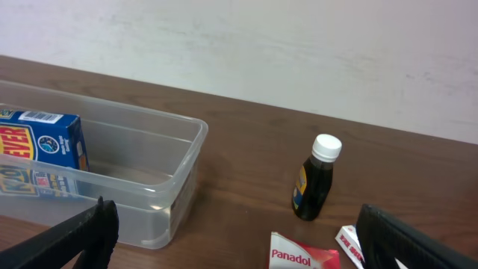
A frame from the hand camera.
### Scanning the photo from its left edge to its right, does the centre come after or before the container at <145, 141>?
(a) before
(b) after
b

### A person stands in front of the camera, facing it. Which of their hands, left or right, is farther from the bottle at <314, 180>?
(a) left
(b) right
b

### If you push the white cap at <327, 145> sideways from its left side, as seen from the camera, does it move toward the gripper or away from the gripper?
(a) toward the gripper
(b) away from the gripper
b

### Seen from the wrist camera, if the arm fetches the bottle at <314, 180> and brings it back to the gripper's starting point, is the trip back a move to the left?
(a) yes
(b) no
a

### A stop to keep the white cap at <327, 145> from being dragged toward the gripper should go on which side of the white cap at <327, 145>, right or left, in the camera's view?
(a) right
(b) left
b

